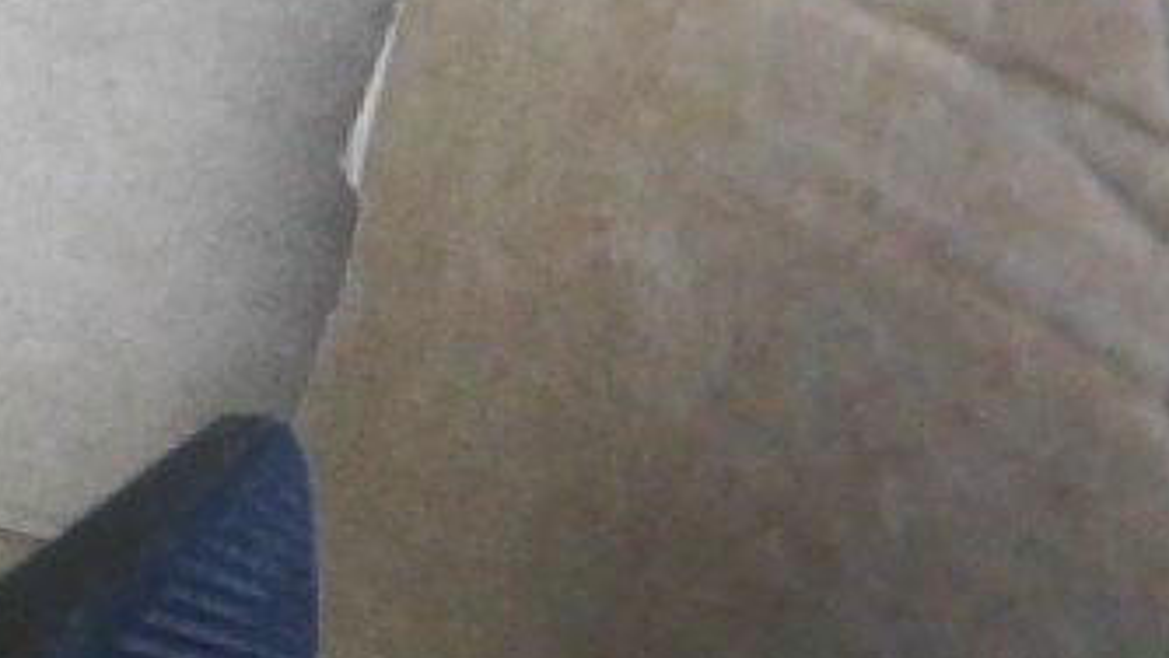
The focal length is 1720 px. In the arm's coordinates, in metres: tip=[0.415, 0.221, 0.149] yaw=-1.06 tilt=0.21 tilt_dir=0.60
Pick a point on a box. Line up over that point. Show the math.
Box: at (1065, 215)
Going straight down, the gripper lands at: (799, 548)
Offset right in the picture ≈ 0.015 m
Offset up in the picture ≈ 0.028 m
Picture right, in the arm's axes = (cos(yaw), sin(yaw)) = (cos(-1.06), sin(-1.06)) = (0.489, -0.872)
Picture up, in the arm's axes = (-sin(yaw), cos(yaw)) = (0.872, 0.489)
Move = offset right × picture right + offset up × picture up = 0.015 × (0.489, -0.872) + 0.028 × (0.872, 0.489) = (0.032, 0.001) m
New position = tip + move = (0.415, 0.221) + (0.032, 0.001) = (0.447, 0.222) m
Length of the move = √(0.032² + 0.001²) = 0.032 m
Lined up already (within 0.02 m)? 0.032 ≥ 0.02, so no
